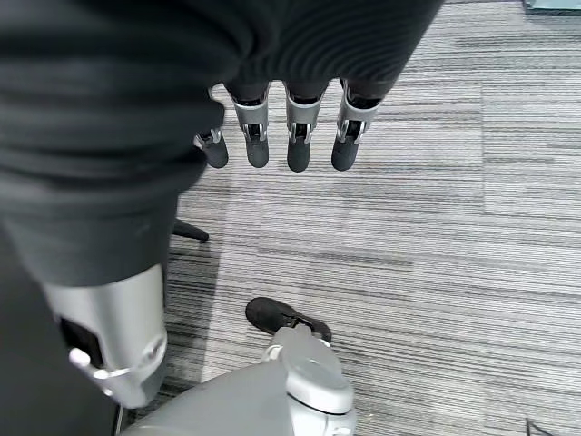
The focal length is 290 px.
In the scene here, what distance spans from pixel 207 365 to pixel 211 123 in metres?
0.65

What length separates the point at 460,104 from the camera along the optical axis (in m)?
0.60

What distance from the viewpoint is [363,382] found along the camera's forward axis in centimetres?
54.0

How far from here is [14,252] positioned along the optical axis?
0.27 metres

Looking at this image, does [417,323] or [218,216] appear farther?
[218,216]

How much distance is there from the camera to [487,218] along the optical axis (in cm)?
55.1

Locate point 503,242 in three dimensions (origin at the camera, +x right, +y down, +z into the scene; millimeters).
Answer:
(419, 17, 538)

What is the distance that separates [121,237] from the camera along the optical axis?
0.204 ft

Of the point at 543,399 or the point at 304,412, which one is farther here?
the point at 543,399

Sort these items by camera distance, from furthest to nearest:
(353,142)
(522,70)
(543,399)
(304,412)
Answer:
(522,70)
(543,399)
(304,412)
(353,142)

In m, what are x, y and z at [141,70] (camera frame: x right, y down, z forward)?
(-0.023, -0.027, 0.048)

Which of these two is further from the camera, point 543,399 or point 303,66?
point 543,399

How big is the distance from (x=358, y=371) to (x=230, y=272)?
1.072 feet

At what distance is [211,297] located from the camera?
25.31 inches

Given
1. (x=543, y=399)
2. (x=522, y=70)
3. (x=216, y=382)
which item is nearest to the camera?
(x=216, y=382)

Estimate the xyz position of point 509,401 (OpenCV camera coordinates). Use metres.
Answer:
(0.394, 0.288, 0.488)

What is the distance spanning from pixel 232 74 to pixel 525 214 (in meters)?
0.67

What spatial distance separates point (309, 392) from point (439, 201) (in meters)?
0.48

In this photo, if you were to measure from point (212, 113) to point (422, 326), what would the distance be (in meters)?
0.59

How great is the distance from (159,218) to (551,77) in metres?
0.83

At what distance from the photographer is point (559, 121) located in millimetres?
559

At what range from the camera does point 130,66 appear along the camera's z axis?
4.7cm

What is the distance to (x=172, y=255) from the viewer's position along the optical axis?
0.68 meters
